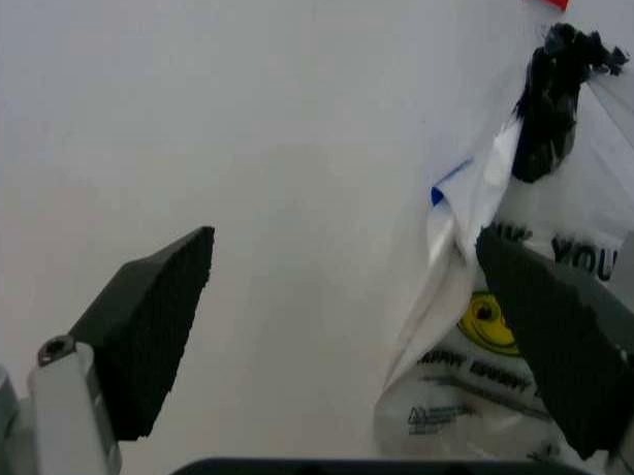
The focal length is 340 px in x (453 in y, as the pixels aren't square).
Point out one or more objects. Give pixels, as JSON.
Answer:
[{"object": "hanging bag", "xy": [504, 328]}]

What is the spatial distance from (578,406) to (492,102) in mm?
428

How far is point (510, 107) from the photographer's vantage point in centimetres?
43.8

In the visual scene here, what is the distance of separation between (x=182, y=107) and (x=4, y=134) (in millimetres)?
253

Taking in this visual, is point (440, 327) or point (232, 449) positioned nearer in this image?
point (440, 327)

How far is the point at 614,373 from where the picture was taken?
0.234 ft

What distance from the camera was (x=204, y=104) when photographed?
0.450 metres

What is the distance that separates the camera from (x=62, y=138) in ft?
1.514

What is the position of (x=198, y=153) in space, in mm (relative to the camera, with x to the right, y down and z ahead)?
(-162, -87, 460)

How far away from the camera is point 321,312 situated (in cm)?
49.2

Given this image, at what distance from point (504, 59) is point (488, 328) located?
10.54 inches

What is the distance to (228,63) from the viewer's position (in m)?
0.440

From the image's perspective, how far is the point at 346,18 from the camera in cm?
42.8

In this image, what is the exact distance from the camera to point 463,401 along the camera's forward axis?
0.487 meters

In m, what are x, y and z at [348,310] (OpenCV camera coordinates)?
(0.046, 0.079, 0.490)

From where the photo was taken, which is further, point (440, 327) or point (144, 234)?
point (144, 234)

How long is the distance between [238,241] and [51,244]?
0.276m
